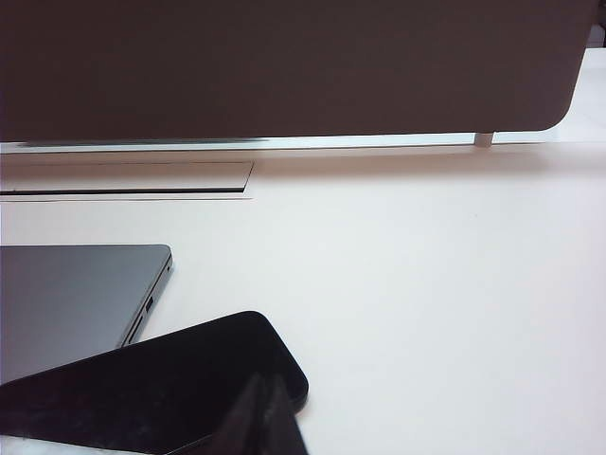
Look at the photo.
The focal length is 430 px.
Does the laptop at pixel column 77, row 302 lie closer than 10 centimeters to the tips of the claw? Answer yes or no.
no
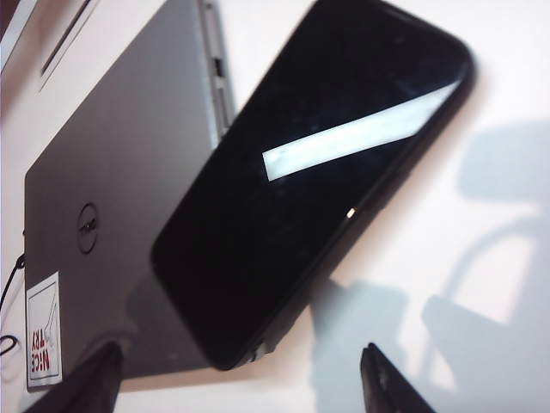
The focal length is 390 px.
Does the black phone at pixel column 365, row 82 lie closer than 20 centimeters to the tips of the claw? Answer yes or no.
yes
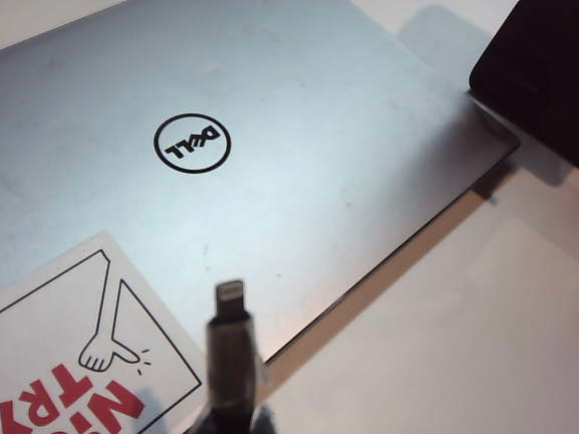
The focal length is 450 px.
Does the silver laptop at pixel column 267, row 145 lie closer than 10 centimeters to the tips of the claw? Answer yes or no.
no
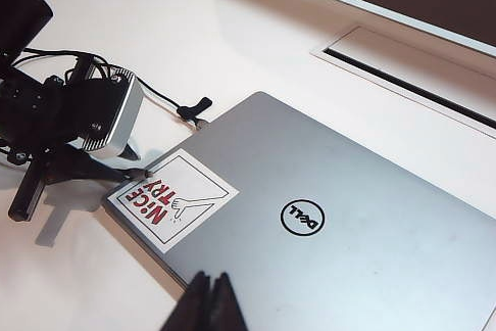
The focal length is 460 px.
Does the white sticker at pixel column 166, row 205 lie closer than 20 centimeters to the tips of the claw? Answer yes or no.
no
